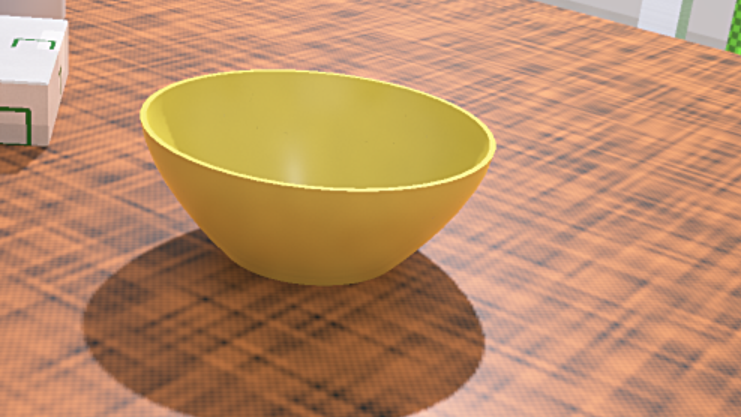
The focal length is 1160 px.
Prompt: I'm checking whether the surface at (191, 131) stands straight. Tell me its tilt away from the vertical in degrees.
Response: 28 degrees.

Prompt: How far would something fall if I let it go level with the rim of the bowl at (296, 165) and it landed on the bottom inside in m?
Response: 0.034 metres.

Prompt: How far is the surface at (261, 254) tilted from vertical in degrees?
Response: 38 degrees.

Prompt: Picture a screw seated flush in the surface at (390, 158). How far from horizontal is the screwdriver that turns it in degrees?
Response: 34 degrees.

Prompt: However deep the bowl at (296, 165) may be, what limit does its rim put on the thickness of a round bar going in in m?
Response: 0.100 metres.

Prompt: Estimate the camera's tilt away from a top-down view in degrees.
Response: 67 degrees.

